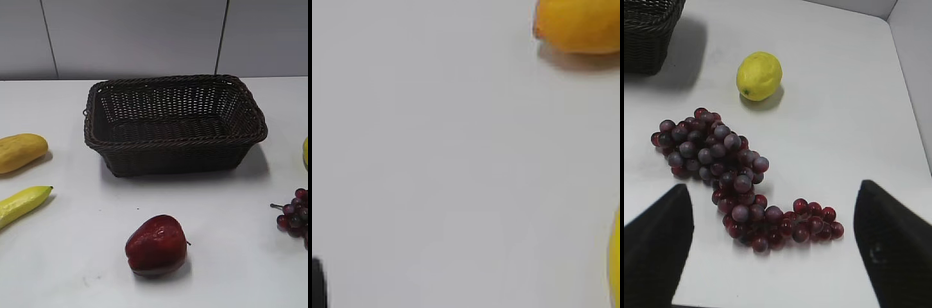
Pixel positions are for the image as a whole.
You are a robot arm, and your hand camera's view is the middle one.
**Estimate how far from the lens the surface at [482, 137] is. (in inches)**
The camera is separated from the surface at [482, 137] by 16.6 inches.

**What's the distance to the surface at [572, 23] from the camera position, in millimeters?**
The surface at [572, 23] appears at a camera distance of 404 millimeters.

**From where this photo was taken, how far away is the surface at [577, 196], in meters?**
The z-distance from the camera to the surface at [577, 196] is 0.392 meters.

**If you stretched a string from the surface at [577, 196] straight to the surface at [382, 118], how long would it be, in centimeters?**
Going straight from the surface at [577, 196] to the surface at [382, 118] covers 12.4 centimeters.

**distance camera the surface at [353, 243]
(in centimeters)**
Looking through the camera, the surface at [353, 243] is about 38.5 centimeters away.

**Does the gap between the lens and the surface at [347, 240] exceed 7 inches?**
Yes

